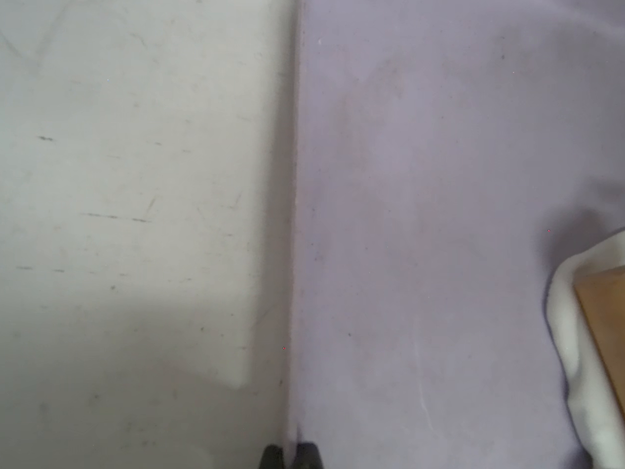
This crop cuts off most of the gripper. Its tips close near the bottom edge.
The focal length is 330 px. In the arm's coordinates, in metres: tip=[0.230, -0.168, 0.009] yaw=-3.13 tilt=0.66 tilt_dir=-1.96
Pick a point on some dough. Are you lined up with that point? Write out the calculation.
Dough: at (574, 370)
Spot straight below the gripper: (283, 458)
Gap right in the image ≈ 0.105 m
Gap up in the image ≈ 0.020 m
Image right, in the arm's axes = (cos(yaw), sin(yaw)) = (cos(-3.13), sin(-3.13)) = (-1.000, -0.012)
Image up, in the arm's axes = (-sin(yaw), cos(yaw)) = (0.012, -1.000)
Move = gap right * image right + gap up * image up = 0.105 * (-1.000, -0.012) + 0.020 * (0.012, -1.000) = (-0.105, -0.021) m
Target = tip + move = (0.230, -0.168) + (-0.105, -0.021) = (0.125, -0.189) m
Distance to move = sqrt((-0.105)^2 + (-0.021)^2) = 0.107 m
Lined up (within 0.02 m)? 0.107 >= 0.02, so no
